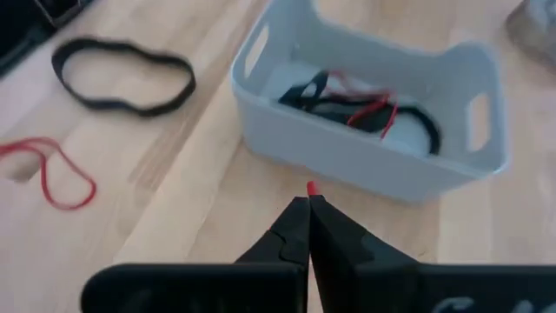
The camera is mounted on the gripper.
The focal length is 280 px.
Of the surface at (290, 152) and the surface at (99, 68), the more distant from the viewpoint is the surface at (99, 68).
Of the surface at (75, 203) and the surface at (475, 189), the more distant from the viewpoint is the surface at (475, 189).
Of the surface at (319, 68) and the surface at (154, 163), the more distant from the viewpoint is the surface at (319, 68).
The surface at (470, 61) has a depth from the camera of 24.0 cm.
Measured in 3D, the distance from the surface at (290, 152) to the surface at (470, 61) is 17.5 cm.
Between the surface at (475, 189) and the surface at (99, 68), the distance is 38.3 cm.
